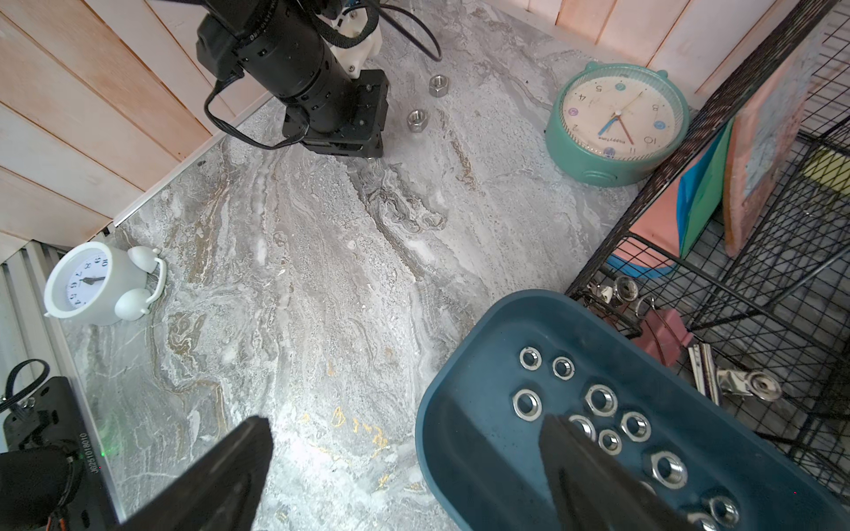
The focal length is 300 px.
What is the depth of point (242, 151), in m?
0.414
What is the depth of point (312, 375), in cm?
30.2
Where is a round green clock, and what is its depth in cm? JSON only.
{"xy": [621, 118], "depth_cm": 31.0}
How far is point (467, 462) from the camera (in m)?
0.255
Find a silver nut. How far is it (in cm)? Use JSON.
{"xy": [438, 85], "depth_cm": 40.1}
